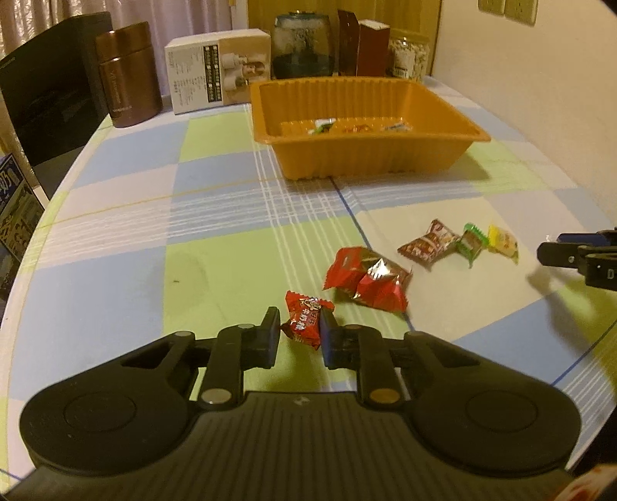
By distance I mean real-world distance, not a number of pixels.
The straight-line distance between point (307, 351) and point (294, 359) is 0.010 m.
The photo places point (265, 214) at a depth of 0.269 m.
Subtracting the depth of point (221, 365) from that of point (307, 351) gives 0.106 m.
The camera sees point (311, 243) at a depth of 0.246 m.
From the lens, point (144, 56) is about 0.369 m away.
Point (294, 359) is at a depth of 0.177 m.
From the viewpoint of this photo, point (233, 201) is 0.282 m away.
